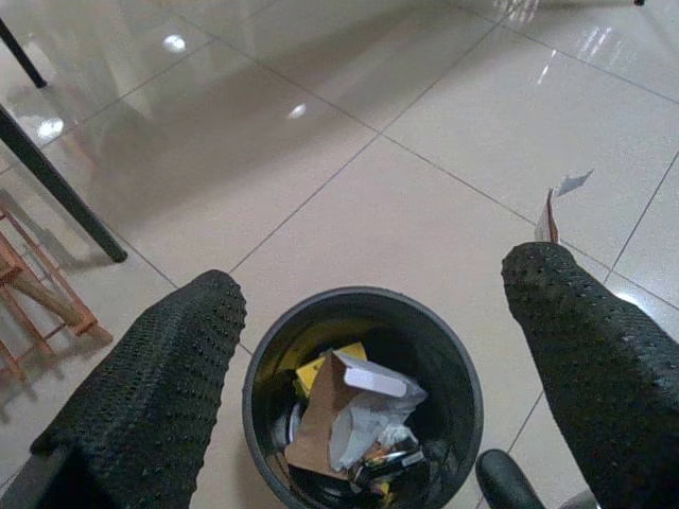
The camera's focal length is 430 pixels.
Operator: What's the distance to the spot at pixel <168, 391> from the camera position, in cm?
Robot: 6.6 cm.
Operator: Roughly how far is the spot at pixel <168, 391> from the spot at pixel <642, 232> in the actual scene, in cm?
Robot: 101.8 cm.
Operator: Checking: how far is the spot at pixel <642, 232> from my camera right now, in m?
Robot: 0.861 m.
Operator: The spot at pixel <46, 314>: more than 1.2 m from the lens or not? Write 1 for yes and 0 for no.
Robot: 0
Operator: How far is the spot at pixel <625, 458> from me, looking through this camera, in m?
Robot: 0.062 m.
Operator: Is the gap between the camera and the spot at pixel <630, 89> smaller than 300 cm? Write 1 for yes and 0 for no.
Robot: 1
